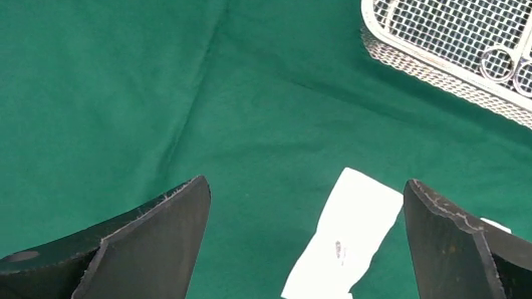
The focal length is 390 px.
does the gripper need to shift left to line up with the scissors located at (x=520, y=58)
a: Yes
b: No
b
Forward gap along the tool axis between gripper tips and the scissors located at (x=520, y=58)?
a: 1.7 centimetres
b: 7.4 centimetres
c: 3.5 centimetres
d: 15.5 centimetres
d
